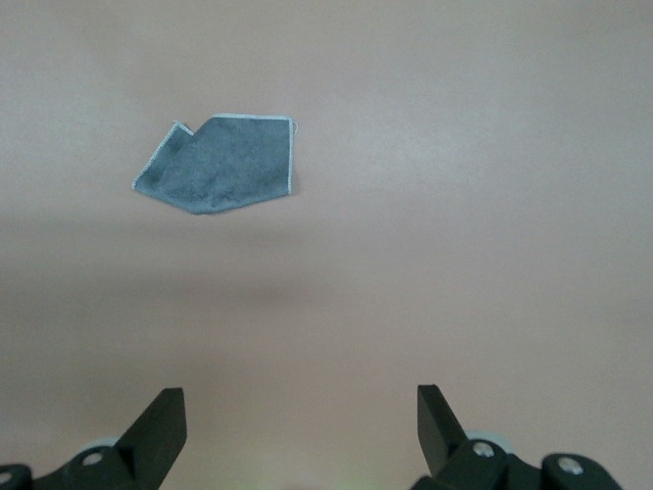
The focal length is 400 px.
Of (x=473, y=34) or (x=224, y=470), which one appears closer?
(x=473, y=34)

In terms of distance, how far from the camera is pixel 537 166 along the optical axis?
59.9 centimetres

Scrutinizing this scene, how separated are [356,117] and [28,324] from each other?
615 mm

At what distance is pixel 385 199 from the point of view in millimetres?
606

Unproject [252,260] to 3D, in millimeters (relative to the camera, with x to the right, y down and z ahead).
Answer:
(-120, 22, 619)

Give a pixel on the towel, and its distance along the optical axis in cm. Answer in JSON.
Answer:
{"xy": [219, 163], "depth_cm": 59.2}

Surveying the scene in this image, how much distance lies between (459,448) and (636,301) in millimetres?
696

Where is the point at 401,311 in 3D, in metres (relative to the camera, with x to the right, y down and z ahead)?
(0.116, 0.104, 0.632)

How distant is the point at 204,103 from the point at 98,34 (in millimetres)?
179

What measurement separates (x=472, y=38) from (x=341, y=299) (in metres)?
0.436

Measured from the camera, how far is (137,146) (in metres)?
0.592

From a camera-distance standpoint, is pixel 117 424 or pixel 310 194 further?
pixel 117 424

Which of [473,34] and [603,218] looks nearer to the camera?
[473,34]

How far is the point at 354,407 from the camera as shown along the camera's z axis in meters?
0.656

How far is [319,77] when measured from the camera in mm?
579

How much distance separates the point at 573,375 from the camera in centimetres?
65.0

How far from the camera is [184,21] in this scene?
1.859ft

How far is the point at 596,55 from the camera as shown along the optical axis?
0.575 m
